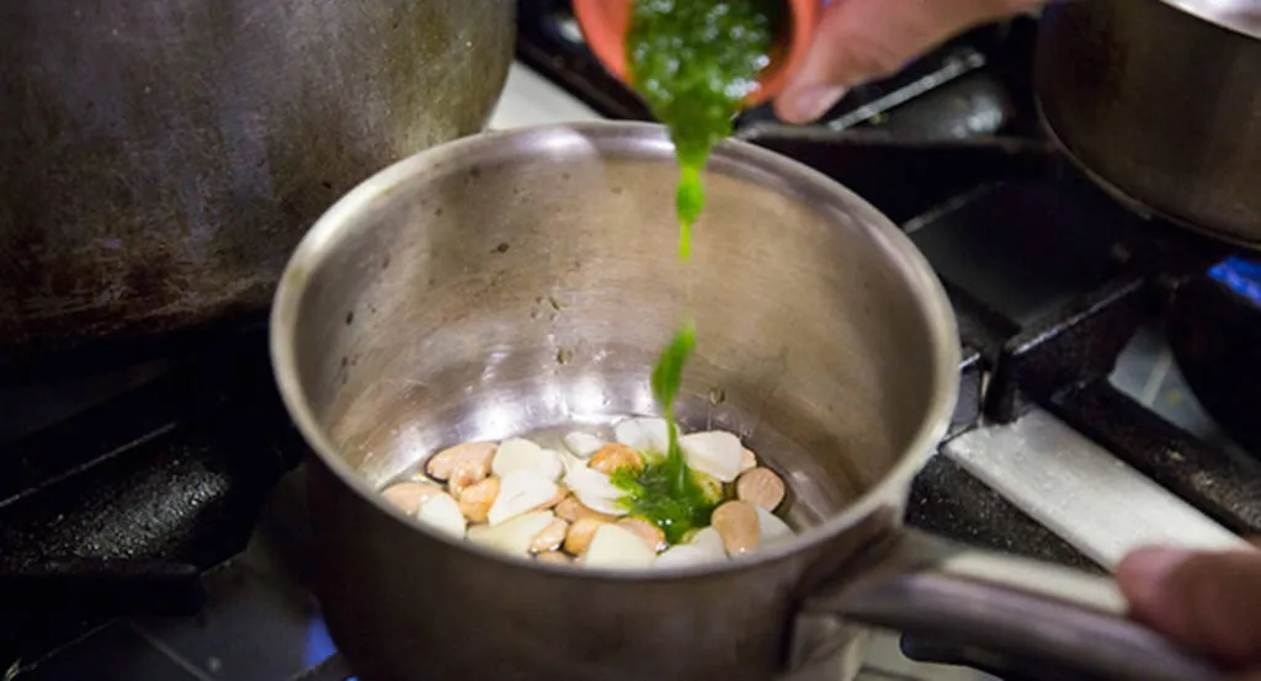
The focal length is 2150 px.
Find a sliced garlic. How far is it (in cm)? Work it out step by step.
Pixel: (512, 532)
Edge pixels: (473, 542), (554, 517)
Size in pixels = sqrt((554 - 473)**2 + (542 - 517)**2) = 85 px
Actual size ~ 2.2 cm
Depth = focal length * actual size / size in pixels = 2150 * 2.2 / 85 = 55.6 cm
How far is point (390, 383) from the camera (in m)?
0.570
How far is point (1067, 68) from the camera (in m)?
0.610
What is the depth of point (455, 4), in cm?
53.3
